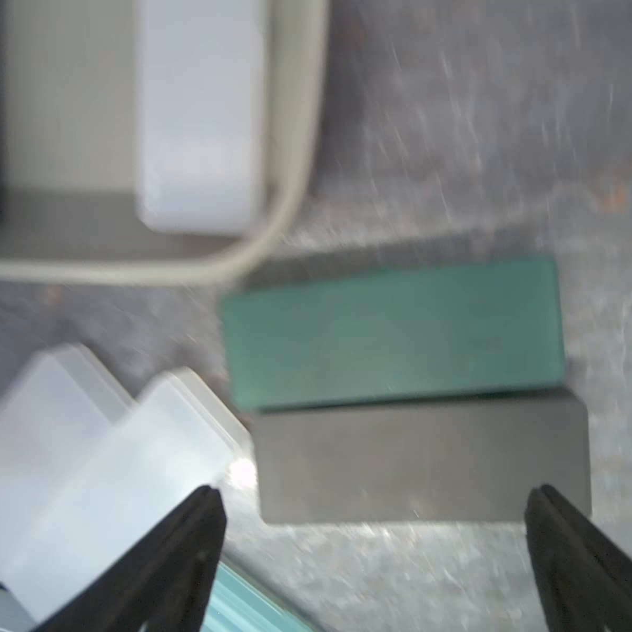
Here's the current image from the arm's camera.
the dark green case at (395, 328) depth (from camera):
19.5cm.
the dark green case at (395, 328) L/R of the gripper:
Right.
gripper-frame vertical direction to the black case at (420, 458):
Down.
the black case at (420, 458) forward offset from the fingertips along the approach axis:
8.1cm.
